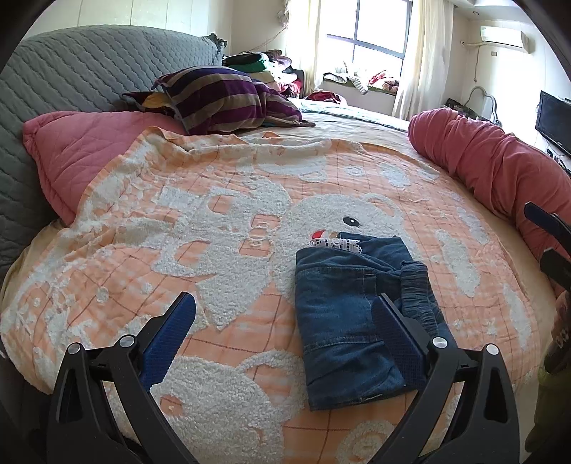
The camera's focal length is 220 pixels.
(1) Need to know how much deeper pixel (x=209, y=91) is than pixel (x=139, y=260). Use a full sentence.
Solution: From the viewpoint, pixel (x=209, y=91) is farther than pixel (x=139, y=260) by approximately 10.9 inches.
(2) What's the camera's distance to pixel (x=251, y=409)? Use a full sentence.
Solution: As far as I can tell, pixel (x=251, y=409) is 6.0 inches from the camera.
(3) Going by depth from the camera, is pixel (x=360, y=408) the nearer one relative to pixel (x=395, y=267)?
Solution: Yes
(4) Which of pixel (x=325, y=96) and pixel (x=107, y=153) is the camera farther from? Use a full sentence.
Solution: Given pixel (x=325, y=96) and pixel (x=107, y=153), the farther one from the lens is pixel (x=325, y=96).
